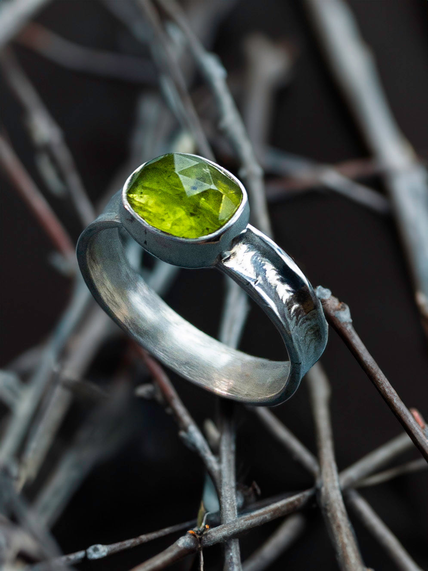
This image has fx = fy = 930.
camera range to the faceted green stone	7.8cm
Euclidean the faceted green stone at (x=183, y=195)–the ring at (x=202, y=239)	0.4cm
depth of the ring at (x=202, y=239)	7.7cm
the bezel setting camera range	7.7cm
depth to point (x=245, y=393)	8.9cm
closer to viewer point (x=109, y=439) vs point (x=176, y=205)	point (x=176, y=205)
3D distance between point (x=176, y=205) and the bezel setting at (x=184, y=245)	0.4cm
